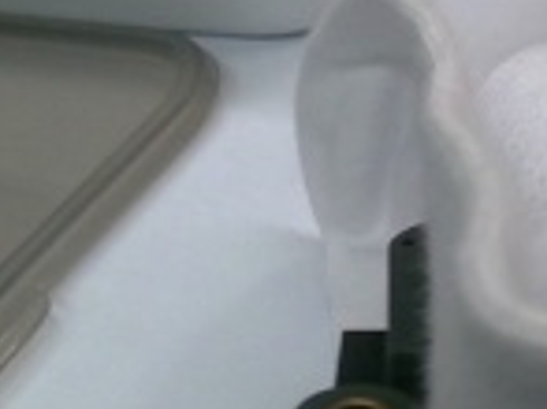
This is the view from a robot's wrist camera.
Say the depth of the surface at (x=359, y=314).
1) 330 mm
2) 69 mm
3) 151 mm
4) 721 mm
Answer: 3
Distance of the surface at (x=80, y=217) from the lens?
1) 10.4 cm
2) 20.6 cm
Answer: 2
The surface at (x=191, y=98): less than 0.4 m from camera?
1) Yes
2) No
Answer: 1
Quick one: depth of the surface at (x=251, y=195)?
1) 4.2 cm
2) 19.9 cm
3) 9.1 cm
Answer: 2
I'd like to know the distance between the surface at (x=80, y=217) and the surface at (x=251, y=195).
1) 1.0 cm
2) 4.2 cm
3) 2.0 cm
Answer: 2
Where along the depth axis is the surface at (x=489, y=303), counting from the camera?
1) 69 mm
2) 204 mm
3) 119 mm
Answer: 1
